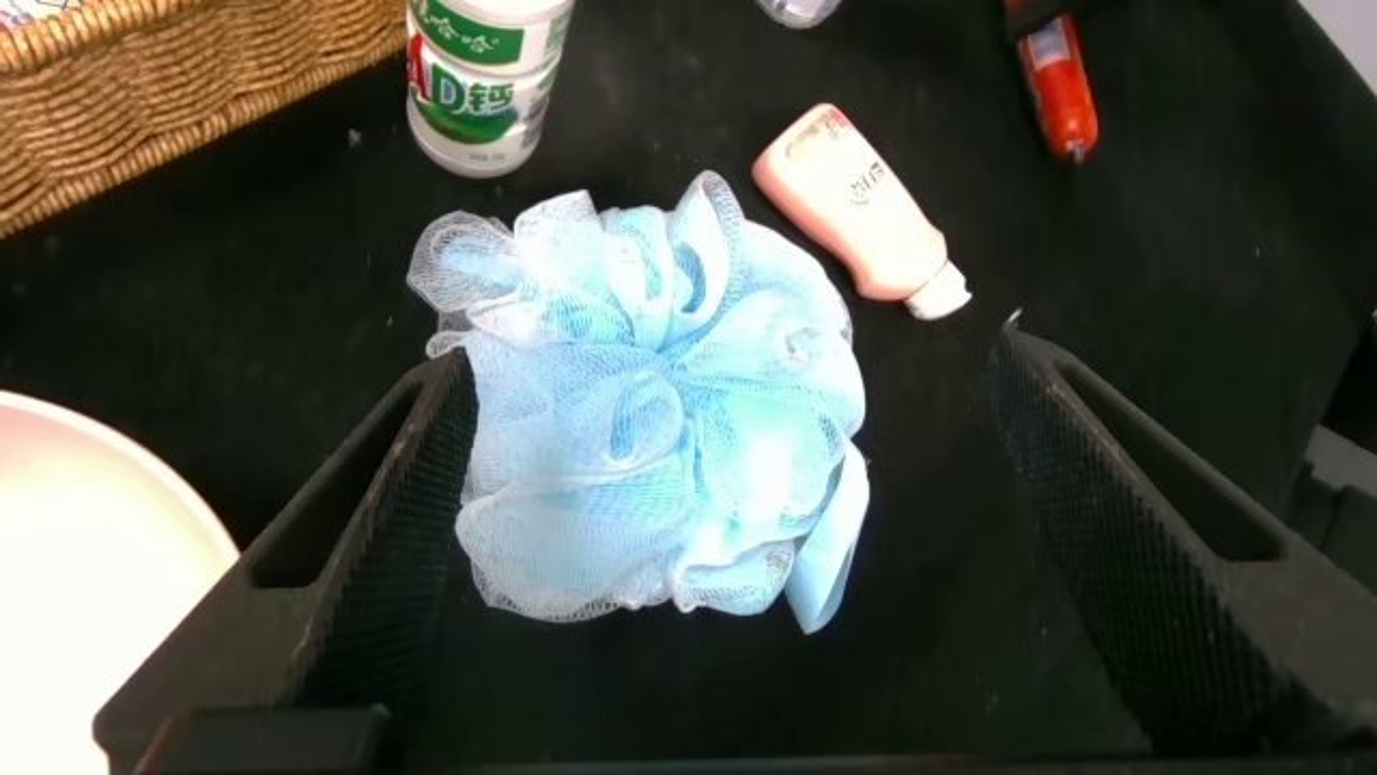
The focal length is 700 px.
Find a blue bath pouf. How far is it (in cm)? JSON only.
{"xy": [657, 420], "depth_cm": 17.7}
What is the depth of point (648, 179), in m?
0.308
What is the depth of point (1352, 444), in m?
0.471
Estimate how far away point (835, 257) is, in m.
0.329
